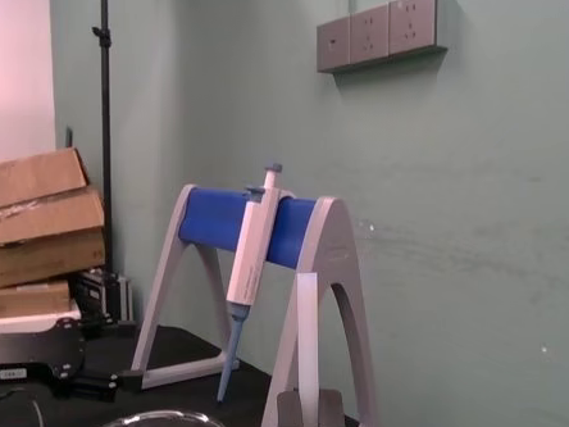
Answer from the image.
<question>Measure the surface at (114, 112) to the surface at (267, 46), straight line. (Unit: metres) Format: JSON</question>
<answer>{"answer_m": 0.916}</answer>
<question>i need the depth for the surface at (267, 46)
(Unit: metres) Format: JSON</question>
<answer>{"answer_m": 1.118}</answer>
<question>Estimate the camera's range to the surface at (260, 328). (Unit: metres) Format: JSON</question>
<answer>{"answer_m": 1.171}</answer>
<question>What's the camera depth reading for the surface at (114, 112)? (Unit: metres) Format: JSON</question>
<answer>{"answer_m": 1.829}</answer>
<question>Find the depth of the surface at (180, 46). (Unit: metres) Format: JSON</question>
<answer>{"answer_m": 1.423}</answer>
<question>The surface at (455, 390) vs the surface at (159, 118): is the first one farther from the camera? Format: JSON</question>
<answer>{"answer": false}</answer>
<question>distance camera the surface at (317, 167)
(Unit: metres) Format: JSON</question>
<answer>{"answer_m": 1.011}</answer>
